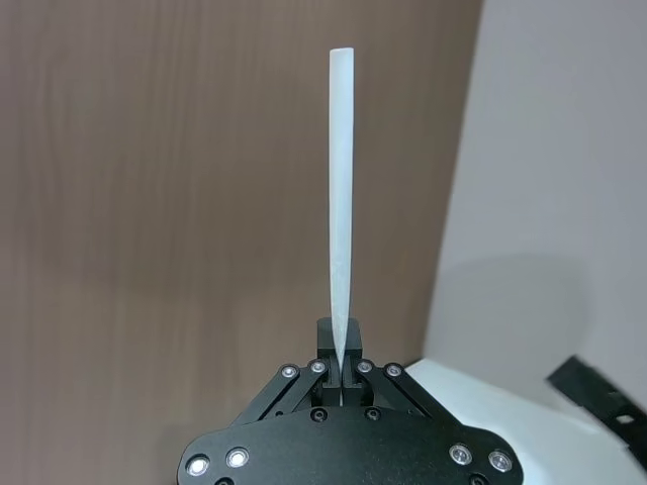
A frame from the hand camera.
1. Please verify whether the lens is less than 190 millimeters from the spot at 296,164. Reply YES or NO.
NO
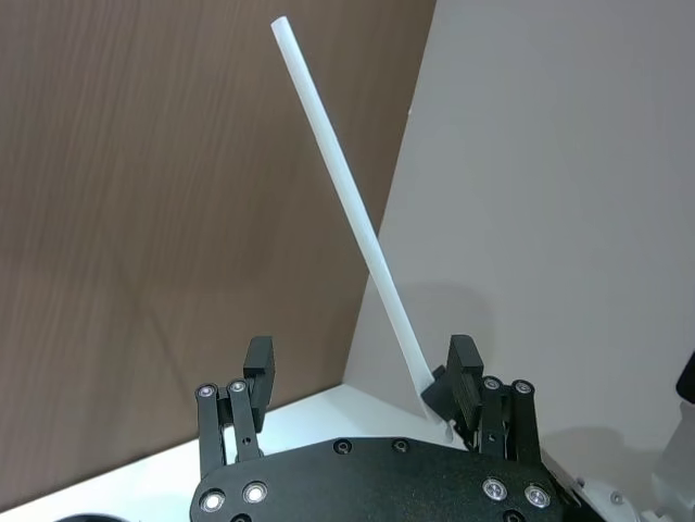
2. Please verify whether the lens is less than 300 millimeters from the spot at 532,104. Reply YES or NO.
NO
